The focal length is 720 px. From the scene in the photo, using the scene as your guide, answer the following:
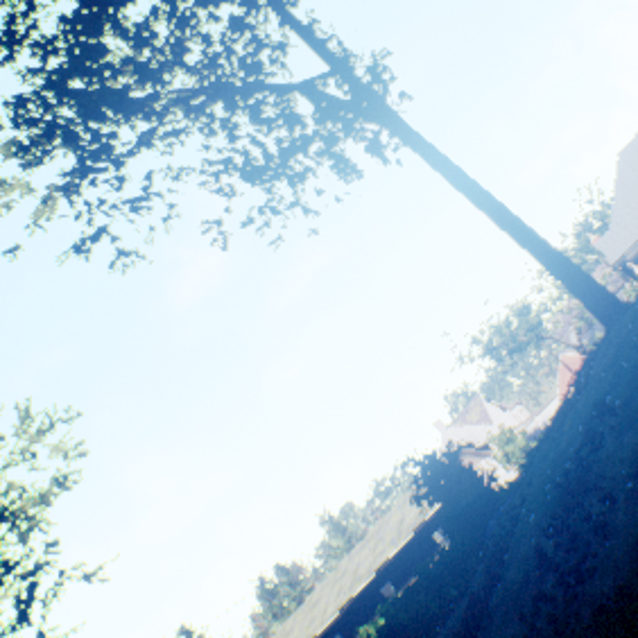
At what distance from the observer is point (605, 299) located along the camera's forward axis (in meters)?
17.6

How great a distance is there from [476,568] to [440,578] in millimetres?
11716

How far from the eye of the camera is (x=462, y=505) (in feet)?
78.9

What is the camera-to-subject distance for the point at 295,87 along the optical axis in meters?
19.2

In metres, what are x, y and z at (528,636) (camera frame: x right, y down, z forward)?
(2.32, 3.39, 8.28)

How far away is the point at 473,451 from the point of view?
54365 millimetres

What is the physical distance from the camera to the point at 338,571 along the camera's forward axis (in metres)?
55.2

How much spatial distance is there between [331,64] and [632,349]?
40.3 feet

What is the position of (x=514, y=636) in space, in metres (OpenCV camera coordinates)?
(2.30, 3.57, 8.75)

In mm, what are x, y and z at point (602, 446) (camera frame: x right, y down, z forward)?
(3539, 1560, 8934)

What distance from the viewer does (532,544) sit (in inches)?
396

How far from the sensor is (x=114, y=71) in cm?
1853

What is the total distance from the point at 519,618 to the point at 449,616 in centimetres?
648

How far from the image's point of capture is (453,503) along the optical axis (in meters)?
25.3

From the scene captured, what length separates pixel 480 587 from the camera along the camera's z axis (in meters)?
12.4

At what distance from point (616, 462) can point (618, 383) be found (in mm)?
1907
